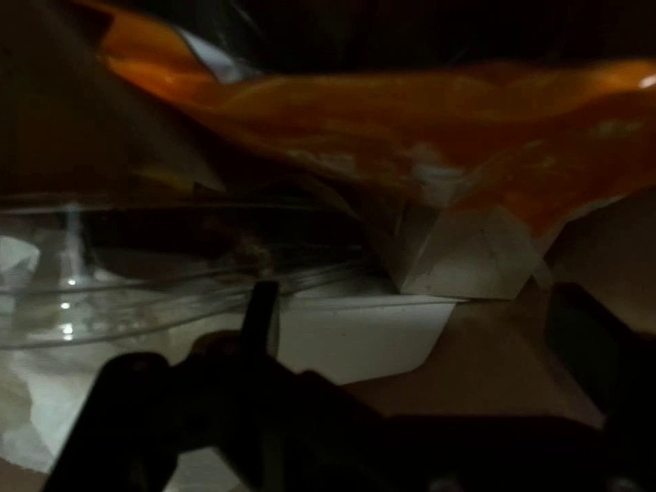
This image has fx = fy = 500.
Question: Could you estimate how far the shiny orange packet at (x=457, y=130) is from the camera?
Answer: about 0.099 metres

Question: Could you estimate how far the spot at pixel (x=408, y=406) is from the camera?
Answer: about 0.278 metres

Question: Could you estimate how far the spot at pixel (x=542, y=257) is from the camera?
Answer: about 0.259 metres

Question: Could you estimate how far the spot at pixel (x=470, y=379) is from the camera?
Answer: about 0.264 metres

